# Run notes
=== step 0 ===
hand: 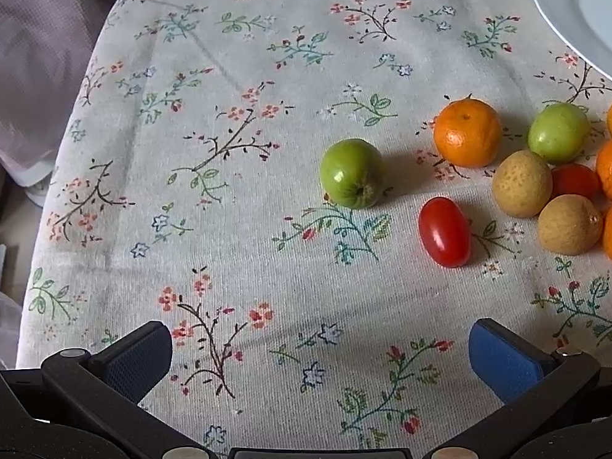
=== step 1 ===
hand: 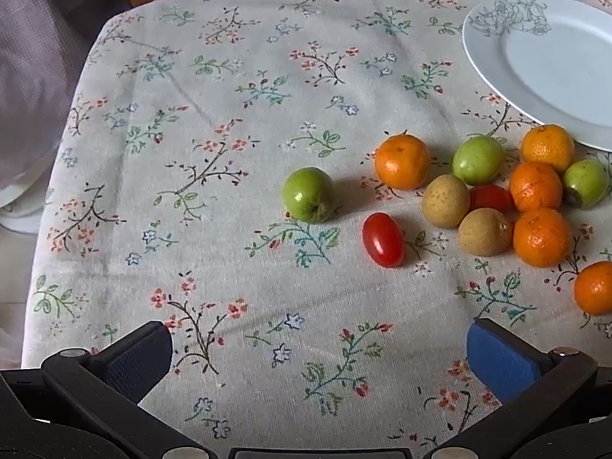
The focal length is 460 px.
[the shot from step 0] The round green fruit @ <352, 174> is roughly 3 centimetres across.
